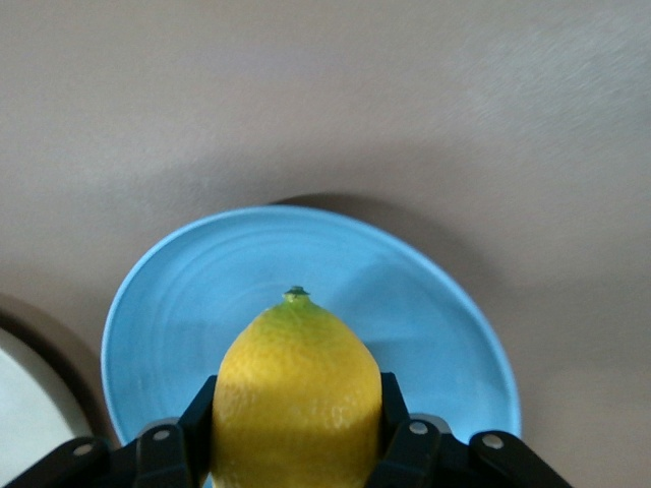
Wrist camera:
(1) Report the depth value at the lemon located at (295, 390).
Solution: It's 122 millimetres away.
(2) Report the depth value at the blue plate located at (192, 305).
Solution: It's 206 millimetres away.
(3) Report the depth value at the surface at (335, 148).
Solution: It's 181 millimetres away.
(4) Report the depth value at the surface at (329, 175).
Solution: It's 185 millimetres away.
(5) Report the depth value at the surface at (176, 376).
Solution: It's 218 millimetres away.
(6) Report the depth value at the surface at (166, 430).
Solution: It's 113 millimetres away.
